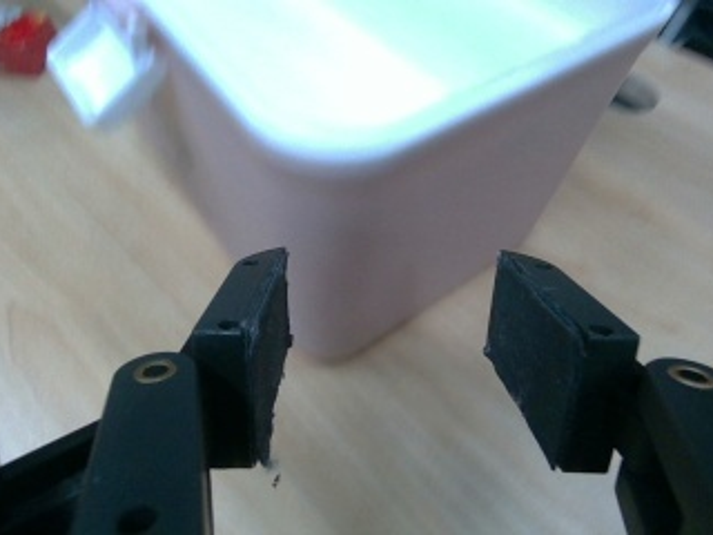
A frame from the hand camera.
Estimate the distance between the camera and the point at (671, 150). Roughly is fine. 320 millimetres
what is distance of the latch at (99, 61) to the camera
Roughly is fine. 172 millimetres
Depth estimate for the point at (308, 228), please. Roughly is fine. 150 millimetres
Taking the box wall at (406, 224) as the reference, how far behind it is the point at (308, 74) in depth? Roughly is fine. 99 millimetres
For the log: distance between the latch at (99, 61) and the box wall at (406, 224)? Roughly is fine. 126 millimetres
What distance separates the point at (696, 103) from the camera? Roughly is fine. 350 millimetres
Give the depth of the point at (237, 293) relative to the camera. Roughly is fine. 85 millimetres
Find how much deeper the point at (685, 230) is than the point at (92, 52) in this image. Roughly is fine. 107 millimetres
